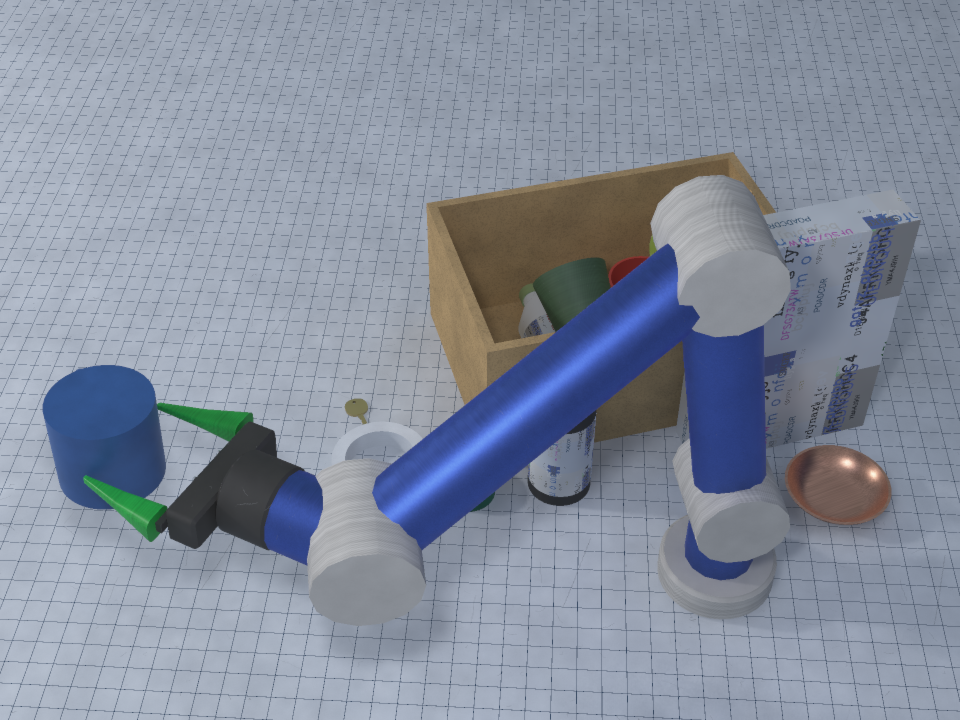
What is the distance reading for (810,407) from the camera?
146.3 cm

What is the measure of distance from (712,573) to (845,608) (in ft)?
0.470

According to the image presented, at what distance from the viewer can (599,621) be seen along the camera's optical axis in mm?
1323

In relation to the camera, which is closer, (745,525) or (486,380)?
(745,525)

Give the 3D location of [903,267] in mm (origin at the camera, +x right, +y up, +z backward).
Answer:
(428, 94, -1353)

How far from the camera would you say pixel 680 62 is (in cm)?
207.9

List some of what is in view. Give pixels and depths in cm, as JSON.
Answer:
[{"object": "key", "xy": [357, 409], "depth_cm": 153.2}]

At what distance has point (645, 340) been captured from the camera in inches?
40.69

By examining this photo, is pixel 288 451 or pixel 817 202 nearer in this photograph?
pixel 288 451

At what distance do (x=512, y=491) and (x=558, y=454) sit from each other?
0.313 ft

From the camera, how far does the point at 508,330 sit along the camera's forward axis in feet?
5.343

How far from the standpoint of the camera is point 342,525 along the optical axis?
1.011 m

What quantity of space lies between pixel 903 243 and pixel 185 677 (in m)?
0.819

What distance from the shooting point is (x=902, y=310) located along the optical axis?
1658mm

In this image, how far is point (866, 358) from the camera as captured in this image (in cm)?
143.4

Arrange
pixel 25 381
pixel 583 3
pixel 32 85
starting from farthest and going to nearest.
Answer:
pixel 583 3
pixel 32 85
pixel 25 381

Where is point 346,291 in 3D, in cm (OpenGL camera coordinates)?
(-16.8, 8.6, -168.6)

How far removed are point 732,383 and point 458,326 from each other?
0.436 m
